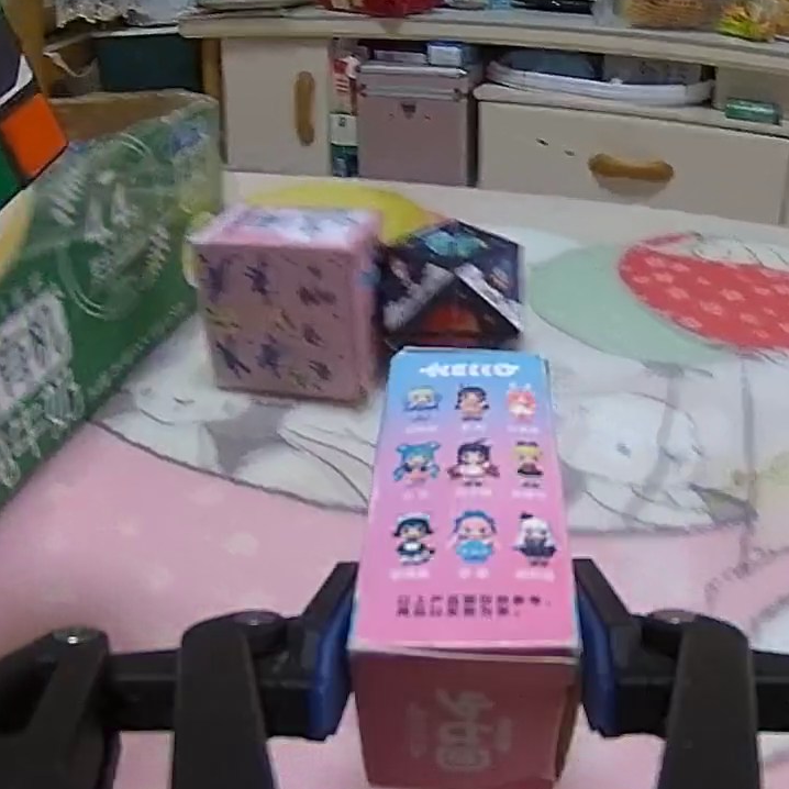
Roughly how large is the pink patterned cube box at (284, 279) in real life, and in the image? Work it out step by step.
Real size: about 7.4 cm
Endpoints: (283, 395), (286, 209)
Size in pixels = sqrt((286 - 283)^2 + (395 - 209)^2) = 186 px
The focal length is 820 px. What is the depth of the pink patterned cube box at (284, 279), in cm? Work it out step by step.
Depth = focal length * real size / size in pixels = 820 * 7.4 / 186 = 32.6 cm
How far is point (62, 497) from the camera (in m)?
0.271
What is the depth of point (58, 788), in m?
0.056
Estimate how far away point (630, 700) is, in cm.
9.0
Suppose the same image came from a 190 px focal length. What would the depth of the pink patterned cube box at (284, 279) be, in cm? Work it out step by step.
Depth = focal length * real size / size in pixels = 190 * 7.4 / 186 = 7.6 cm
